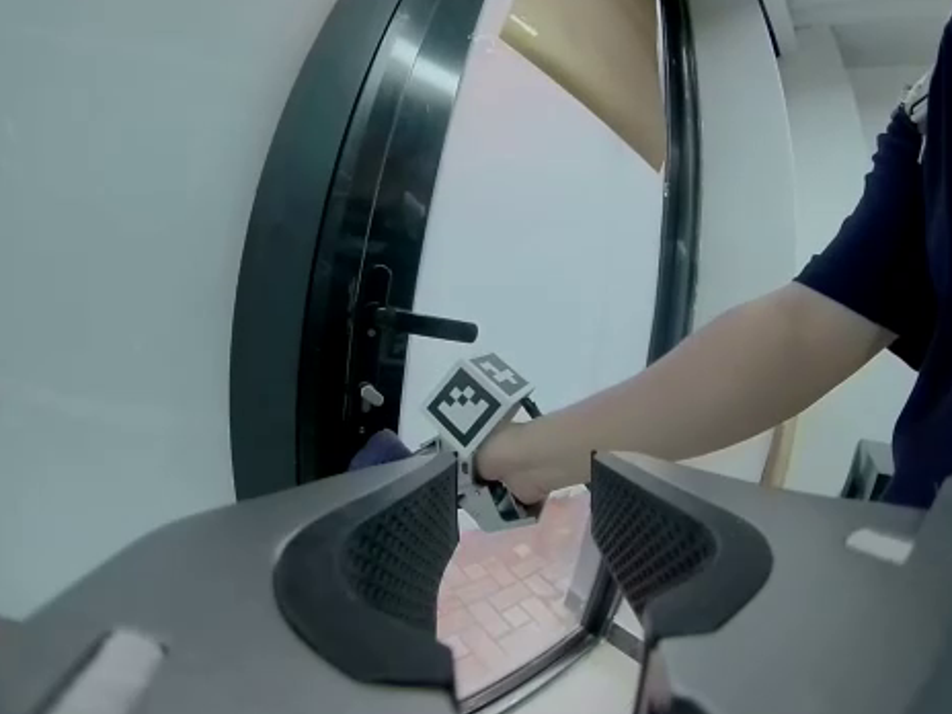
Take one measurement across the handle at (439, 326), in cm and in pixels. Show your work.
Physical span ≈ 11.8 cm
Opposite edges: (371, 318), (477, 331)
Apparent span = √((477 - 371)² + (331 - 318)²) = 107 px
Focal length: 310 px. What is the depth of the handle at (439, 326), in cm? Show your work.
Distance from the camera = focal length × physical span / apparent span = 310 × 11.8 / 107 = 34.2 cm
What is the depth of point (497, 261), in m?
0.457
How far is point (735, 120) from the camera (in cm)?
74.9
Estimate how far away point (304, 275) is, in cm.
25.2
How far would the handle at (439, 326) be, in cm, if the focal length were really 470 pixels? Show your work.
Distance from the camera = focal length × physical span / apparent span = 470 × 11.8 / 107 = 51.8 cm
